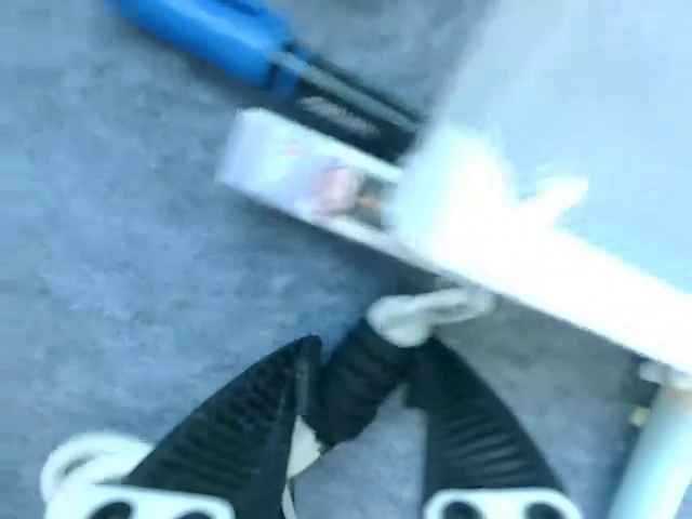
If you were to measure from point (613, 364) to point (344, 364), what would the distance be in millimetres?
62

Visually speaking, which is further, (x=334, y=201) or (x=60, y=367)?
(x=60, y=367)

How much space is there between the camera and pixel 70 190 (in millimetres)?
112

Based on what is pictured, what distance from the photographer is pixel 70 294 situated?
0.120 m

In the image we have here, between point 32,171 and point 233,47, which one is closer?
point 233,47

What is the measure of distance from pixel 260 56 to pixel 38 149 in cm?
5.9

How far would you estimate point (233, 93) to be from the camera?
103 millimetres

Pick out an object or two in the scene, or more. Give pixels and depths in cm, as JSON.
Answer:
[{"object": "blue pen", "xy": [216, 32], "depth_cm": 9.0}, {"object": "small white block", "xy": [313, 178], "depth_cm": 9.2}]

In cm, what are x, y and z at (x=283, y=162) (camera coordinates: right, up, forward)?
(-1.4, 1.8, 9.2)

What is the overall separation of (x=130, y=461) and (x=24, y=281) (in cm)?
5.3

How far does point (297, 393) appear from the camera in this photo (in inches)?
4.19

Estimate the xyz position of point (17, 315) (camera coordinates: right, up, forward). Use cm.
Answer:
(-8.6, -1.4, 12.3)

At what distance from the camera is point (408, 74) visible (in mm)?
98

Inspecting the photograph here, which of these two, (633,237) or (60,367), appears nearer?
(633,237)

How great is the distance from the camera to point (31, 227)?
0.116 meters

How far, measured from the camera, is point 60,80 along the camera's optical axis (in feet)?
0.346

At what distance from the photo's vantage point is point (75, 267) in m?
0.118

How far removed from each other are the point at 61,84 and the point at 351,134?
65mm
